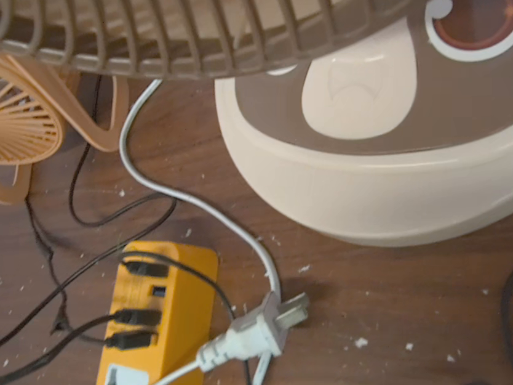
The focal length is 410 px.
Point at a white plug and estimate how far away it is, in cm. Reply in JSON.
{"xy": [256, 334], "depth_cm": 19.0}
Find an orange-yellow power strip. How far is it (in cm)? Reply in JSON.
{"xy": [166, 290], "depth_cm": 21.2}
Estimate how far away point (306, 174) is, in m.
0.187
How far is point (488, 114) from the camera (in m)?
0.153
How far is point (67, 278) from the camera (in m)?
0.312
